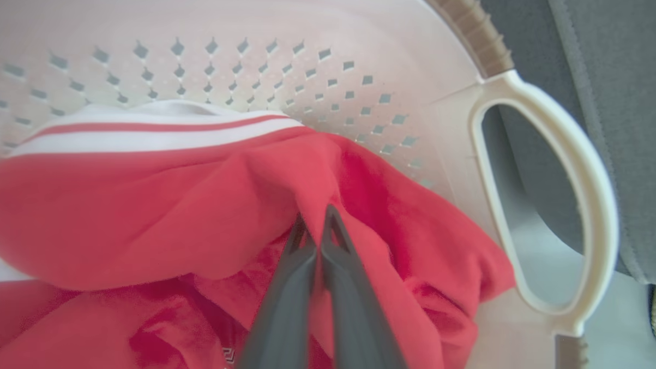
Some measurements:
Prompt: Please compare the spot at (447, 121) and the spot at (528, 22) and say which is nearer to the camera.
Response: It's the spot at (447, 121).

Prompt: Give the depth of the spot at (438, 167) relative to the camera. Measure in inches. Roughly is fine.
Response: Depth: 5 in.

Prompt: Give me the direct distance from the spot at (438, 167) to the spot at (528, 22). Measure in inches. Roughly is fine.
Response: Just about 8 in.

Prompt: Estimate the camera's range to the spot at (226, 8). Measure in inches. Roughly is fine.
Response: The depth is 4 in.

